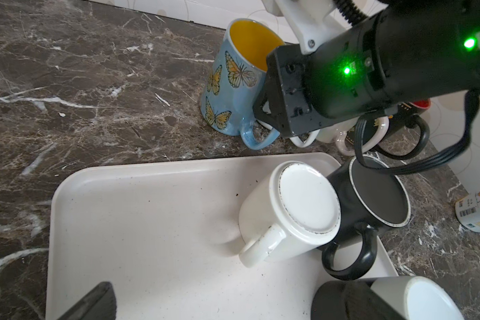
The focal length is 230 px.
Sweeping the blue butterfly-print mug at (235, 81) away from the white ceramic mug at (418, 299) means moving it which way in the image, left or right? Return JSON. Answer: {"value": "left"}
If the photo is flipped horizontally, on which side of the white ceramic mug at (418, 299) would the blue butterfly-print mug at (235, 81) appear: right or left? Return JSON. Answer: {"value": "right"}
Which side of the photo, bottom or top, should a crop start from so that the blue butterfly-print mug at (235, 81) disappears before the white ceramic mug at (418, 299)? Return JSON. Answer: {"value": "top"}
